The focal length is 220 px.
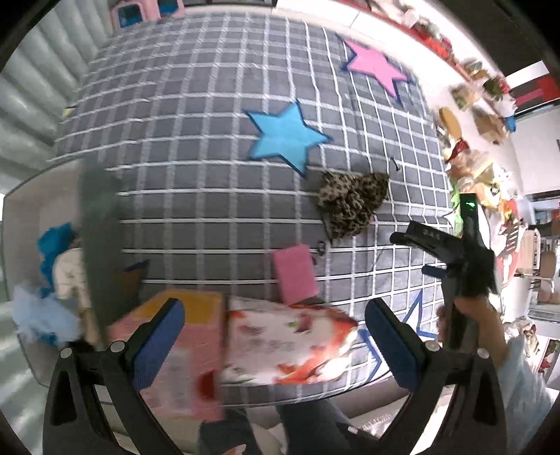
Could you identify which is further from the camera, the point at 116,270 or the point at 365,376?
the point at 365,376

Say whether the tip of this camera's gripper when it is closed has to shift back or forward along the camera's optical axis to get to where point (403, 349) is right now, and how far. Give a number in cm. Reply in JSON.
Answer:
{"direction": "back", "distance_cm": 6.4}

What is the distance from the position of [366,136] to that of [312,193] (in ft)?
0.505

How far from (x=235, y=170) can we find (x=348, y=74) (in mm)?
307

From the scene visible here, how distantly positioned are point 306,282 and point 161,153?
0.269 m

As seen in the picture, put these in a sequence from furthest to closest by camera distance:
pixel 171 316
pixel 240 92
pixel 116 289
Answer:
1. pixel 240 92
2. pixel 116 289
3. pixel 171 316

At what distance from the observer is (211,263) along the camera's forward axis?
262mm

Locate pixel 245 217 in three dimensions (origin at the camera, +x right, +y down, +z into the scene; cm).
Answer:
(-3.7, -2.7, 27.2)

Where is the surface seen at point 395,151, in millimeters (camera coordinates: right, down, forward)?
(221, -160, 325)

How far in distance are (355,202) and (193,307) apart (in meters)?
0.254

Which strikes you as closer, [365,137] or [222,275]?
[222,275]

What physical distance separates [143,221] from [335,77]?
402 millimetres

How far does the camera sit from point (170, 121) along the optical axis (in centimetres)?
25.2

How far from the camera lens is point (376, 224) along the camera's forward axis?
0.311 metres

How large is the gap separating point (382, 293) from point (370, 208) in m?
0.138

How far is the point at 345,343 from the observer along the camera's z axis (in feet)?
0.744

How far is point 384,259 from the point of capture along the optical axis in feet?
1.027

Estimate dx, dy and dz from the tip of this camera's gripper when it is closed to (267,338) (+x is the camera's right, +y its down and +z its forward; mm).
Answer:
(-7, 71, 80)

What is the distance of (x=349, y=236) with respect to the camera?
0.984 ft

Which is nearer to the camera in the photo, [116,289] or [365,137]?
[116,289]

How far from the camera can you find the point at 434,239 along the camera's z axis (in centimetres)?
20.7

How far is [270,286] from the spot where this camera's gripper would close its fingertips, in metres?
0.149

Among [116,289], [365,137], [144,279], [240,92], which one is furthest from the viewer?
[365,137]

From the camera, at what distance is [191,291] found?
251mm

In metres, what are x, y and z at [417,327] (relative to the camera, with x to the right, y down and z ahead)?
(0.285, 0.177, 0.333)

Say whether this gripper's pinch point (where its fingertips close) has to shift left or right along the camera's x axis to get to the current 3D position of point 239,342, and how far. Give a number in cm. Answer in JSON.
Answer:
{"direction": "left", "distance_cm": 3.6}

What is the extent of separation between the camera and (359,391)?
2.760 feet
